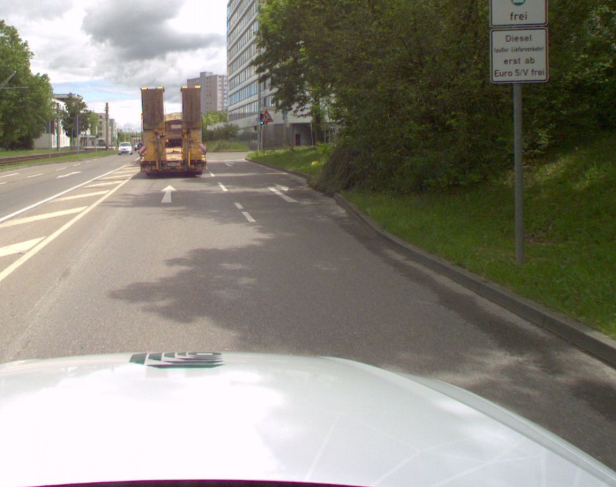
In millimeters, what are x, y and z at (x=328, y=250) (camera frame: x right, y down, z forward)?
(200, 68, 8058)

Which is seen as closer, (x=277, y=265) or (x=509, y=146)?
(x=277, y=265)

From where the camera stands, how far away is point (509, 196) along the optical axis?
10321 millimetres

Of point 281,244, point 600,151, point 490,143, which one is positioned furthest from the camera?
point 490,143

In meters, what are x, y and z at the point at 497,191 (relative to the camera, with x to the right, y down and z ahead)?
(3.06, -0.95, 10.63)

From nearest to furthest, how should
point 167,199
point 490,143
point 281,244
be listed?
point 281,244, point 490,143, point 167,199

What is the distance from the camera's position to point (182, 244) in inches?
315

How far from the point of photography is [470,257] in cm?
711

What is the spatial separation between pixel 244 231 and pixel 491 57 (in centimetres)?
438

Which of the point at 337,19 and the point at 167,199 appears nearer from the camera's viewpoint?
the point at 337,19

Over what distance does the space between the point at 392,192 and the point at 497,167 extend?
6.87 ft

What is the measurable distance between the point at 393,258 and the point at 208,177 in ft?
44.4

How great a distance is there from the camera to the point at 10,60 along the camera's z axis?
61670mm

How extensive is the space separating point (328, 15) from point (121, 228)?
6.06m

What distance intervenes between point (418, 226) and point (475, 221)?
1.13m

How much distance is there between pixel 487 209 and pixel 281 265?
435 cm

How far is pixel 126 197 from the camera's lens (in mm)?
13447

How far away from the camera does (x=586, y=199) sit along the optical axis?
931cm

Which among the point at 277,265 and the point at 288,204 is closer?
the point at 277,265

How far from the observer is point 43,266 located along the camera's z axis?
247 inches

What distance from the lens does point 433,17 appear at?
1059 centimetres

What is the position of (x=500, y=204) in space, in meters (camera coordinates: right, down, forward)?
(2.93, -0.70, 10.06)

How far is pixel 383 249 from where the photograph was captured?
8.26 meters
